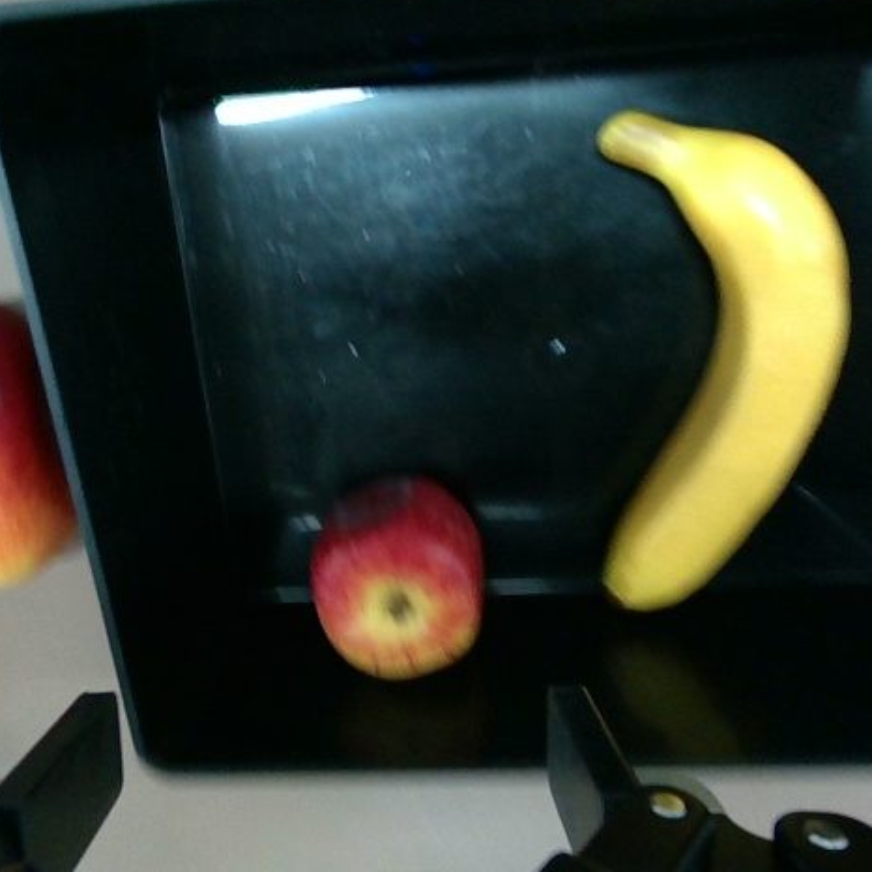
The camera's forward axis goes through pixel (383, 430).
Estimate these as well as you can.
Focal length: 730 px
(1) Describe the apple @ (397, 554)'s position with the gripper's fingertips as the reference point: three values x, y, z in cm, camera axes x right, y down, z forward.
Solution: 1.5, -1.8, 9.7
